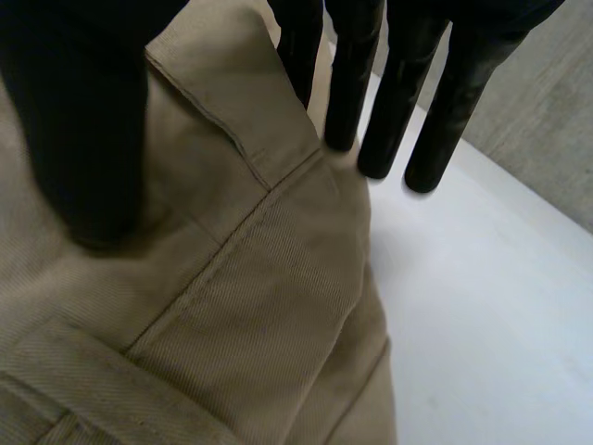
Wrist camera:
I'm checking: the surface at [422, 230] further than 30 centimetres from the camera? no
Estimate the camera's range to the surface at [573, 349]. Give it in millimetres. 202 millimetres
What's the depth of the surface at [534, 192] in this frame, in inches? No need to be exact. 19 inches
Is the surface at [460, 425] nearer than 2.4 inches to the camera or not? no
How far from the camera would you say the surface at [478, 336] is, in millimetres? 173 millimetres
